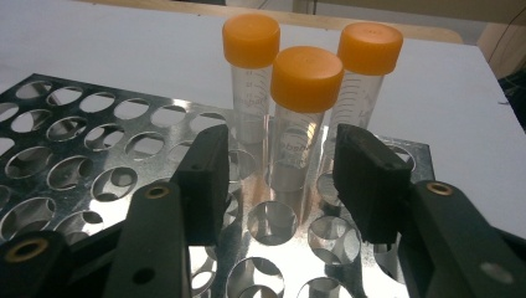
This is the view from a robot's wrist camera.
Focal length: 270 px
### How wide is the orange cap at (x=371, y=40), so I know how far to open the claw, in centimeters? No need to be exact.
about 2 centimeters

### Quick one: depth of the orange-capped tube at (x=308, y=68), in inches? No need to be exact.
about 3 inches

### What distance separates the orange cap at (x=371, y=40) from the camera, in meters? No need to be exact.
about 0.09 meters

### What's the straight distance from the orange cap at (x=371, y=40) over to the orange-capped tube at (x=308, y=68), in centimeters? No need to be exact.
about 3 centimeters

